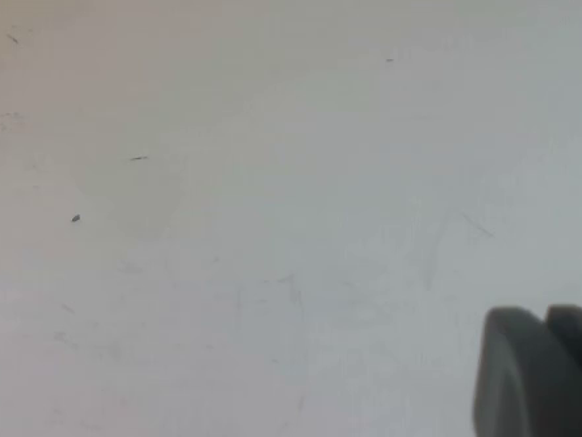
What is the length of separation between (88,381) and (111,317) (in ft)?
0.10

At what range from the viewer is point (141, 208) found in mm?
359

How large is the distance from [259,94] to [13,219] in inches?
5.74

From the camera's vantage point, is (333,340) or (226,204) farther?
(226,204)

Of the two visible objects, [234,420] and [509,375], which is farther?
[234,420]

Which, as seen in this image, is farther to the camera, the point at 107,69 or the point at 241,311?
the point at 107,69

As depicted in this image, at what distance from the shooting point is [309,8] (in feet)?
1.63

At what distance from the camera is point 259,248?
0.34 m

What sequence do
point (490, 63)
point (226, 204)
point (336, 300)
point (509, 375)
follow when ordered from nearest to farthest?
point (509, 375), point (336, 300), point (226, 204), point (490, 63)

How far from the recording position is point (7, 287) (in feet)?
1.06

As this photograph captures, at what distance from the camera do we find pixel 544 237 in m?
0.33

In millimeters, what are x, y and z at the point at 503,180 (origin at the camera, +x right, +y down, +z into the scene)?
(93, -17, 359)

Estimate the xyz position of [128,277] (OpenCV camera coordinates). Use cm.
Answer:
(-6.8, 2.4, 32.6)

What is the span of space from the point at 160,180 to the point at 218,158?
31mm

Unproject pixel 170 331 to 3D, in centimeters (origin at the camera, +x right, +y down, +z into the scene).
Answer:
(-4.6, 4.3, 30.3)

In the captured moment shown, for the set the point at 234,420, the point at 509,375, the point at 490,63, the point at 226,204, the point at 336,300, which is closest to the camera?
the point at 509,375

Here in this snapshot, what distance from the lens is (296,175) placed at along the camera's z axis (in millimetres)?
371

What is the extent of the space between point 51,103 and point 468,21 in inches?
9.54

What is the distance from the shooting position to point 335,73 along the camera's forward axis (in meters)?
0.44

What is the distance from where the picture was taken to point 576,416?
0.07m

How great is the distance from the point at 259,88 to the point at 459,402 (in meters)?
0.22

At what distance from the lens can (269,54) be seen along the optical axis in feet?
1.50
